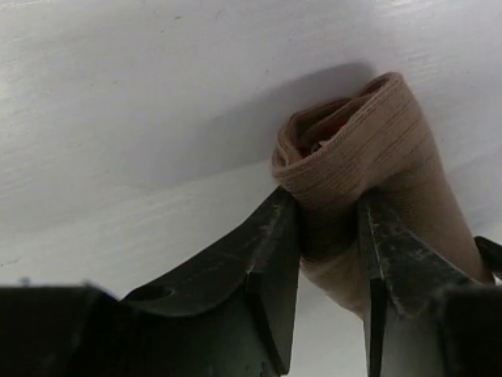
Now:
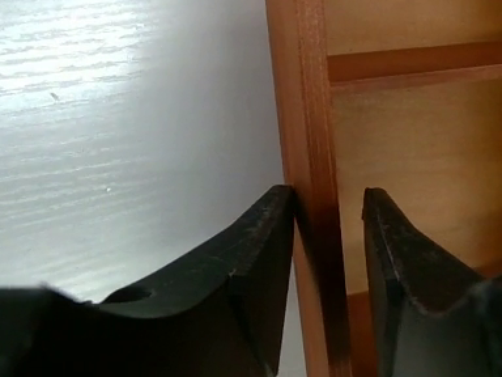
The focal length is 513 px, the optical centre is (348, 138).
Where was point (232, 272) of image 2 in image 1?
on the gripper
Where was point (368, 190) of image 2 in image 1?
on the gripper
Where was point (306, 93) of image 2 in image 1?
out of view
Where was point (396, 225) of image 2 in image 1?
on the gripper
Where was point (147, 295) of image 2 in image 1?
on the gripper
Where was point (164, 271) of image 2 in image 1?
on the gripper
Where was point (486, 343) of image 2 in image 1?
on the gripper
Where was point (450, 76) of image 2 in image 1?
out of view
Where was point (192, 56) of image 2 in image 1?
out of view
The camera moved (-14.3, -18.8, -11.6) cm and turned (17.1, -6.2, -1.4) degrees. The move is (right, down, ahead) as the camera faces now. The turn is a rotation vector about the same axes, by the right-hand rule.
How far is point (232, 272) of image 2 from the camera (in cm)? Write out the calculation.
Same point in image 1: it moves with the camera, so can't triangulate
Estimated depth ≈ 8.4 cm
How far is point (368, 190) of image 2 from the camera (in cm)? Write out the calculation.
Same point in image 1: it moves with the camera, so can't triangulate
Estimated depth ≈ 13.8 cm
